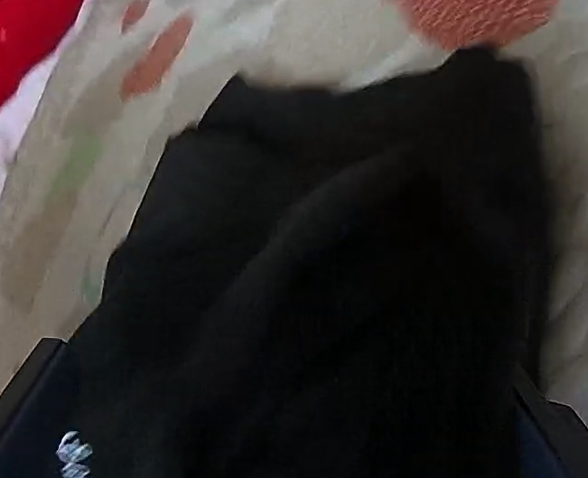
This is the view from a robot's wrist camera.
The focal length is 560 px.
Which sits closer to the camera, the spot at pixel (181,26) or the spot at pixel (568,133), in this frame? Tell me briefly.
That's the spot at pixel (568,133).
Of the spot at pixel (56,379) and the spot at pixel (20,166), is the latter farther from the camera? Return a boolean.
True
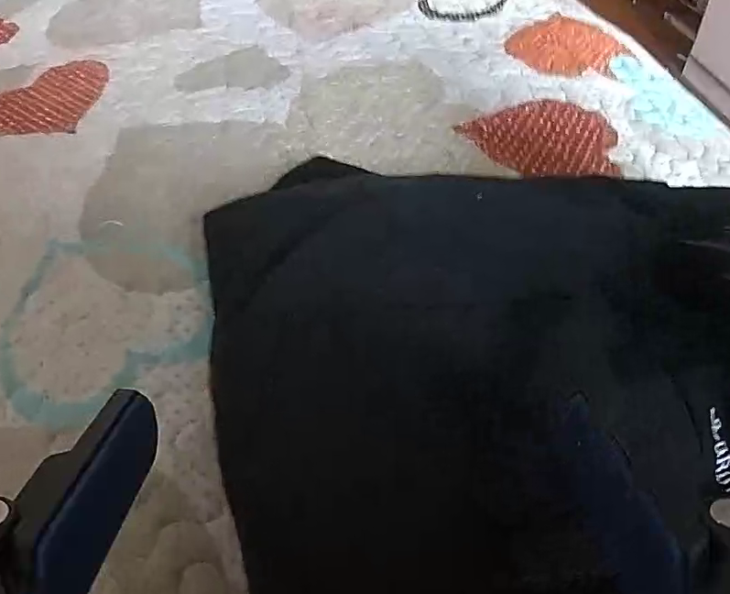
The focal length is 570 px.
Which sits closer to the camera, the spot at pixel (517,54) or the spot at pixel (512,156), in this frame? Tell me briefly.
That's the spot at pixel (512,156).
Of the spot at pixel (288,569) and the spot at pixel (136,151), is the latter farther from the camera? Return a boolean.
True
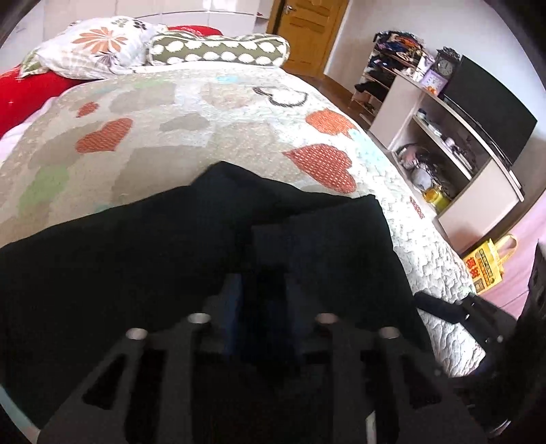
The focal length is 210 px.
Which sits closer to the camera, the spot at pixel (309,261) or the spot at pixel (290,143), in this frame? Tell me briefly.
That's the spot at pixel (309,261).
Of the spot at pixel (145,82) and the spot at pixel (241,213), is the latter farther from the camera? Return a boolean.
False
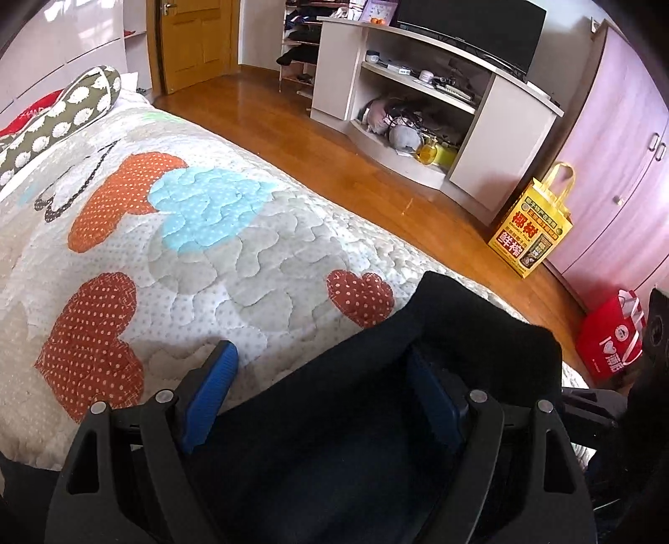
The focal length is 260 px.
Which sits closer to the camera, the spot at pixel (309,209) or the spot at pixel (150,304), in this frame? Tell me briefly.
That's the spot at pixel (150,304).
Of the spot at pixel (227,194) and the spot at pixel (397,97), is the latter farther from the camera? Return a boolean.
True
